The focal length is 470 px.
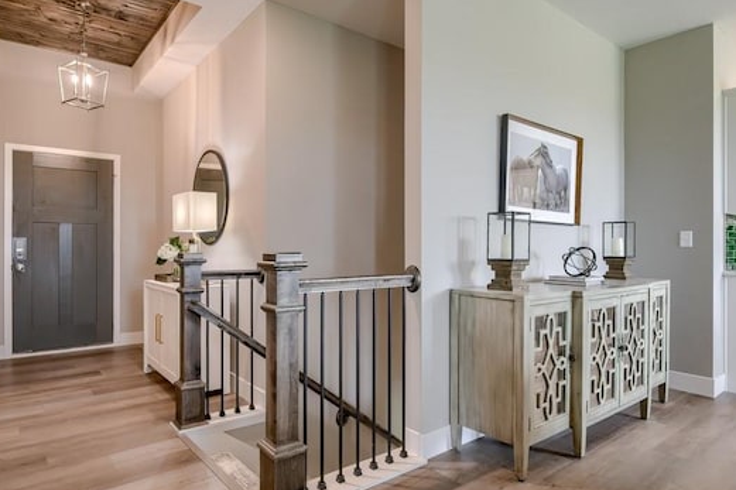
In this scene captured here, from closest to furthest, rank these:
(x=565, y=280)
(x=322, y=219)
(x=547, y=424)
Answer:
1. (x=547, y=424)
2. (x=565, y=280)
3. (x=322, y=219)

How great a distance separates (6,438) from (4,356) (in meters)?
2.28

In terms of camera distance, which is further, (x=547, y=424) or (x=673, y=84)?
(x=673, y=84)

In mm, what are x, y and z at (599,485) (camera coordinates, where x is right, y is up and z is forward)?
(1026, -1068, 2126)

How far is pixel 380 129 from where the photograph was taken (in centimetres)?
365

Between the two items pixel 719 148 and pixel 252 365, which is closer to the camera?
pixel 252 365

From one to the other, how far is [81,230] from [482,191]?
13.4 ft

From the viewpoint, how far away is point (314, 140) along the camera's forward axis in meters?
3.28

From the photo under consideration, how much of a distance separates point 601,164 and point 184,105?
3.71m

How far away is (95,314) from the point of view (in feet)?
15.6

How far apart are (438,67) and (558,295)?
131 centimetres

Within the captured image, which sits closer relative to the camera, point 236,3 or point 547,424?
point 547,424

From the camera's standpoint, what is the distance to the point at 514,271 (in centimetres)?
239

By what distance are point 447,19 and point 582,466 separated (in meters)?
2.35

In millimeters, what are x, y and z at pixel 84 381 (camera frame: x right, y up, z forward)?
(-2208, -1064, 3566)

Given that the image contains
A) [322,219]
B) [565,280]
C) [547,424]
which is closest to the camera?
[547,424]

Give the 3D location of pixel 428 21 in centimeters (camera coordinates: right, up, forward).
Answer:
(31, 113, 243)

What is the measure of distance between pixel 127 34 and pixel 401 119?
261cm

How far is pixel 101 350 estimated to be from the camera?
4633 mm

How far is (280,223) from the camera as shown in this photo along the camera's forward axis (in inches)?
123

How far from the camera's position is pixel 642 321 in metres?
2.92

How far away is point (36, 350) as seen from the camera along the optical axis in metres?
4.45

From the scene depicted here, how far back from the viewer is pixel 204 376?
3504mm
